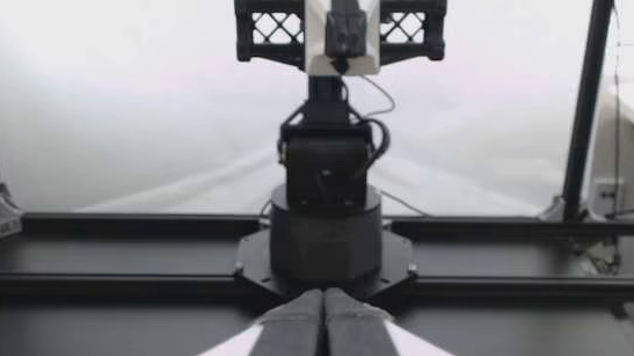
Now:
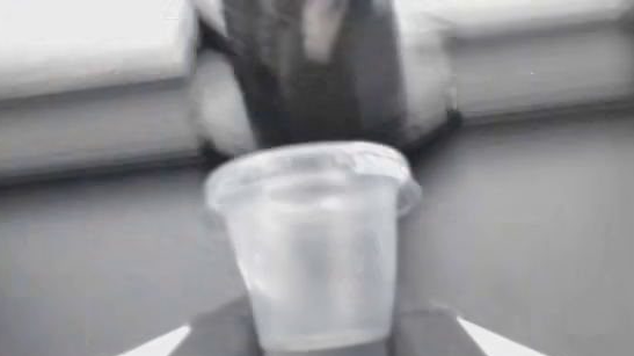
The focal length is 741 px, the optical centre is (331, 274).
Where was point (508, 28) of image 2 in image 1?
[457, 217]
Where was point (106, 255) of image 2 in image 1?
[170, 351]
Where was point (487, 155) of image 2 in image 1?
[430, 313]
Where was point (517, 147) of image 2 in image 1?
[450, 309]
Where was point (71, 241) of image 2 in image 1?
[144, 339]
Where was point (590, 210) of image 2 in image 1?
out of view
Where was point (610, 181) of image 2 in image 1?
[506, 340]
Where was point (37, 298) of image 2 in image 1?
out of view
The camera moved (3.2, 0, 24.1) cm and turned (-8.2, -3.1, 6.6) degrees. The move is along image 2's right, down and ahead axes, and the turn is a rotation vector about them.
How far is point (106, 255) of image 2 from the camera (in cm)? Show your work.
Same point in image 1: (170, 351)
Lens distortion: small
With the camera's turn undone = (170, 351) rotated by (8.2, 3.1, -6.6) degrees = (216, 260)
Parallax in x = 216 − 106 = 110 px
Pixels from centre = 216 − 331 = -115 px
Depth = (focal length × move right − pixels from centre × move ahead) / parallax = (741 × 3.2 − (-115) × 24.1) / 110 = (2371.2 − (-2771.5)) / 110 = 5142.7 / 110 = 46.8 cm
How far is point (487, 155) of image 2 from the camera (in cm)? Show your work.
Same point in image 1: (430, 313)
Lens distortion: small
With the camera's turn undone = (430, 313) rotated by (8.2, 3.1, -6.6) degrees = (469, 193)
Parallax in y = 193 − 155 = 38 px
Pixels from centre = 193 − 274 = -81 px
Depth = (focal length × move down − pixels from centre × move ahead) / parallax = (741 × 0 − (-81) × 24.1) / 38 = (0 − (-1952.1)) / 38 = 1952.1 / 38 = 51.4 cm
